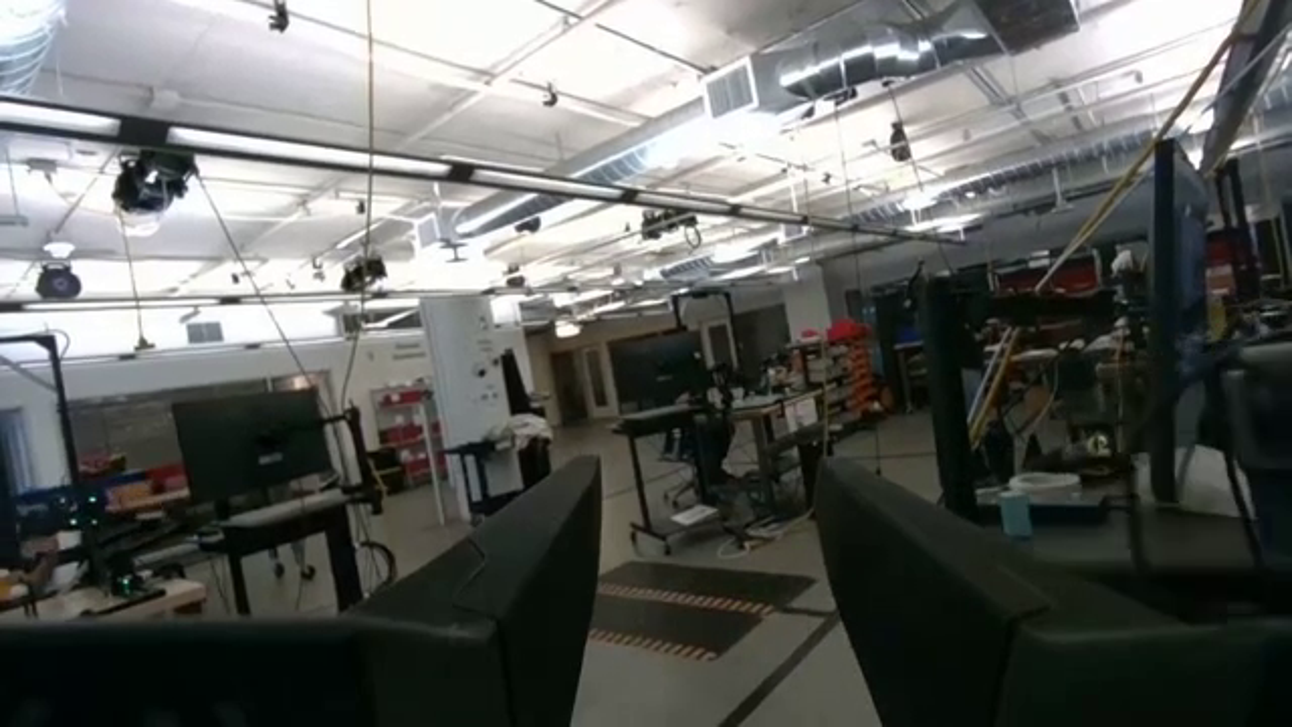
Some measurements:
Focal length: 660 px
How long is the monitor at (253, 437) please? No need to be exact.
I'd guess 2 feet.
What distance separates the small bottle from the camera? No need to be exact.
I'd estimate 3 feet.
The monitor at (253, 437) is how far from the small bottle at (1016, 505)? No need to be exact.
Roughly 9 feet in a straight line.
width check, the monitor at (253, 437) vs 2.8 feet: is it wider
no
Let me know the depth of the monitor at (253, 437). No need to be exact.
I'd estimate 9 feet.
